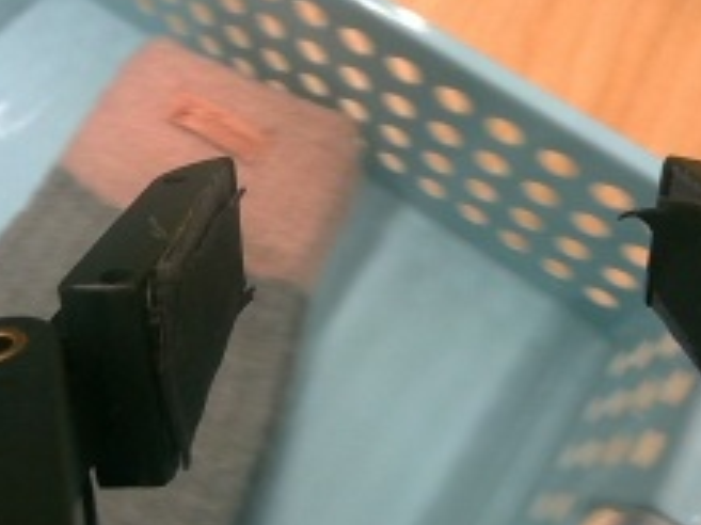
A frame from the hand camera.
3D dist point (388, 264) to point (475, 81): 8.3 cm
closer: point (475, 81) or point (59, 68): point (475, 81)
depth at point (436, 152): 19.8 cm
camera-to-point (369, 305) distance: 22.6 cm
point (606, 11) camera range: 26.4 cm
point (334, 267) depth value: 23.0 cm
point (388, 264) observed depth: 23.0 cm
line length point (334, 267) to point (59, 68): 12.9 cm
